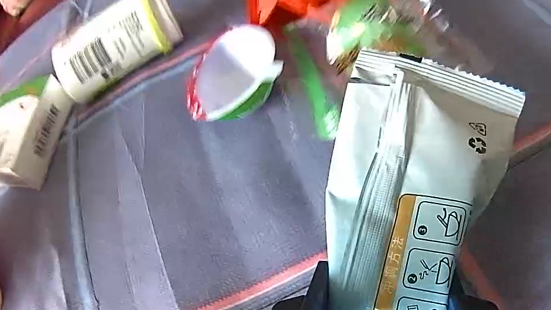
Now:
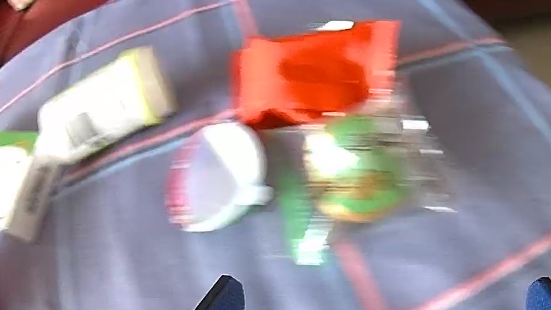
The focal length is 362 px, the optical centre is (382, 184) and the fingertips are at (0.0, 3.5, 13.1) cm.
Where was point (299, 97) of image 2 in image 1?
out of view
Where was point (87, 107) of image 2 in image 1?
[99, 35]
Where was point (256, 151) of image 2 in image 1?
[270, 42]
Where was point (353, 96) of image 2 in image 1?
out of view
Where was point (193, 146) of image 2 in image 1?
[205, 55]
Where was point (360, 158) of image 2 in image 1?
[380, 24]
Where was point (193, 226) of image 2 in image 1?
[213, 113]
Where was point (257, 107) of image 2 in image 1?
[267, 6]
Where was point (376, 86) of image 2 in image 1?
out of view
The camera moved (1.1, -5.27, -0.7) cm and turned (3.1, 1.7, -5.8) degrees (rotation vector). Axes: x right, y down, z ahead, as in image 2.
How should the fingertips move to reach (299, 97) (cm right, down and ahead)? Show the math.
Same point in image 1: out of view, so can't triangulate
Depth ≈ 18.1 cm
Right of the camera ≈ -4.3 cm
Down from the camera ≈ -4.5 cm
Offset = (right, down, depth) - fingertips = (-4.3, -4.5, 18.1) - (0.0, 3.5, 13.1) = (-4.3, -8.0, 5.0) cm
Between the fingers? no
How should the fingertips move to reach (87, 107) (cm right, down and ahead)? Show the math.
Same point in image 1: (99, 35)
Lens distortion: too large to triangulate
Depth ≈ 16.2 cm
Right of the camera ≈ -18.0 cm
Down from the camera ≈ -4.7 cm
Offset = (right, down, depth) - fingertips = (-18.0, -4.7, 16.2) - (0.0, 3.5, 13.1) = (-18.0, -8.2, 3.1) cm
Between the fingers? no
